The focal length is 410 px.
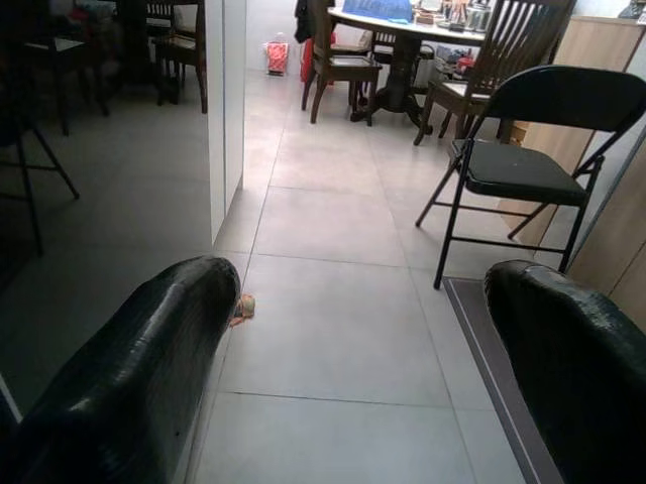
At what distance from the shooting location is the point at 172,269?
0.275 feet

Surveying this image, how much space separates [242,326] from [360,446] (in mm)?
462

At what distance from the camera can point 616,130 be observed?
1211 mm

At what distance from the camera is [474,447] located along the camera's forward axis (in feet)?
3.05

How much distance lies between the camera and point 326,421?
944 millimetres

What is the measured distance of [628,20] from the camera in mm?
1317

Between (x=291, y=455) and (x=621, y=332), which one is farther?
(x=291, y=455)

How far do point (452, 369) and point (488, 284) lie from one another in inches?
43.87

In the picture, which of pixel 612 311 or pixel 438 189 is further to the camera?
pixel 438 189

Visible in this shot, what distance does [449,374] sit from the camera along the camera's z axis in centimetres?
110.1

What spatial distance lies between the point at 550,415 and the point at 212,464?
925mm

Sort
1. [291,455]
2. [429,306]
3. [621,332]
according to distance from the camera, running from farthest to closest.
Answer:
1. [429,306]
2. [291,455]
3. [621,332]

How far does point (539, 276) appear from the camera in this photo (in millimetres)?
85

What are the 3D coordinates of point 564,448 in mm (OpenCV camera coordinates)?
(44, 38, 75)

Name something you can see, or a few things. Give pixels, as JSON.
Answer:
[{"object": "table", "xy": [403, 30]}]

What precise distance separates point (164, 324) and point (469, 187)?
1.32 metres

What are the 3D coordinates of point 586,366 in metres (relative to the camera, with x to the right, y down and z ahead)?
(0.044, 0.022, 0.069)

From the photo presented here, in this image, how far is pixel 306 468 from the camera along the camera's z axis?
0.86 metres
